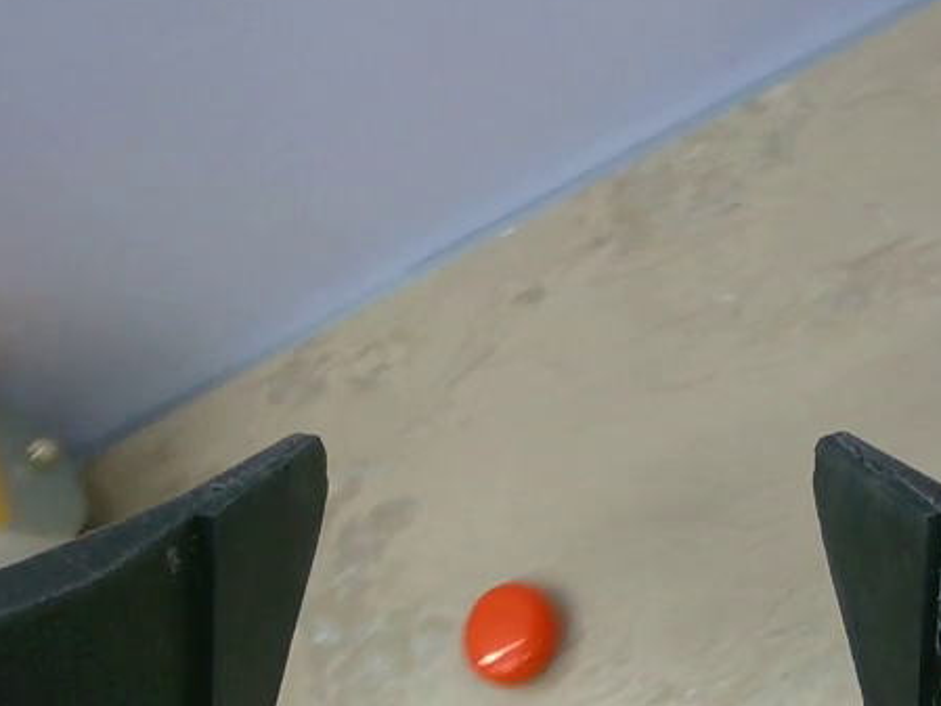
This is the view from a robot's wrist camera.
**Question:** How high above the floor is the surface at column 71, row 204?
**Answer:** ~16.5 centimetres.

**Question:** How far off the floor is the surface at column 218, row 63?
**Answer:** ~18.6 centimetres.

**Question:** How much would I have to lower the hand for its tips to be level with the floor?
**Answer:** ~24.2 centimetres.

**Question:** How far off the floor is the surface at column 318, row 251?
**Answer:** ~4.0 centimetres.

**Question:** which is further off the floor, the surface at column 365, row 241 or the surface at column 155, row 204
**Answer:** The surface at column 155, row 204.

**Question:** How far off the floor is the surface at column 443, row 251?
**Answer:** ~0.0 centimetres.

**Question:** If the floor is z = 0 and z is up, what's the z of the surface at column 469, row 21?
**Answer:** ~12.7 centimetres.

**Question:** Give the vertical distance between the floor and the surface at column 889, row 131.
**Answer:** ~0.0 centimetres.

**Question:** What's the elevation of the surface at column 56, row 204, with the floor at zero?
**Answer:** ~17.0 centimetres.

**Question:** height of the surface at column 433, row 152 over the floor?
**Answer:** ~6.3 centimetres.

